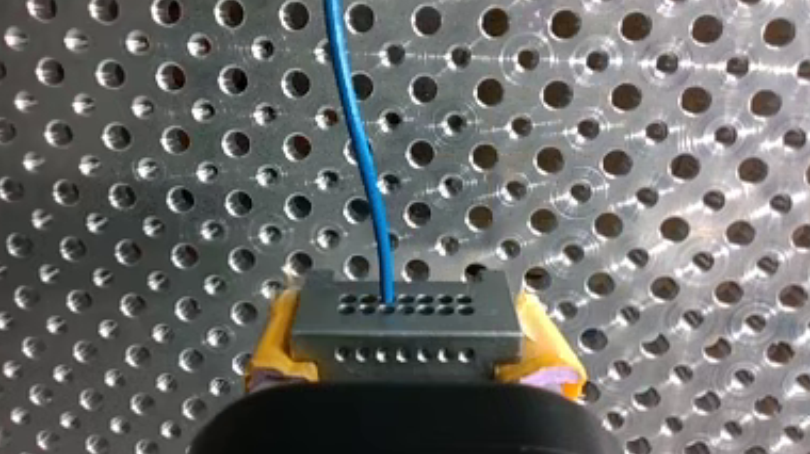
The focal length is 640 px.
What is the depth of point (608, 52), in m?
0.190
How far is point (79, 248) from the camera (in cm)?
23.0
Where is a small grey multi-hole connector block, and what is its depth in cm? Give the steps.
Pixel: (440, 337)
Edge pixels: (293, 327), (519, 327)
Apparent span = 519 - 293 = 226 px
Physical span ≈ 4.1 cm
Distance = focal length × physical span / apparent span = 640 × 4.1 / 226 = 11.6 cm
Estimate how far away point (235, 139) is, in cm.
21.4
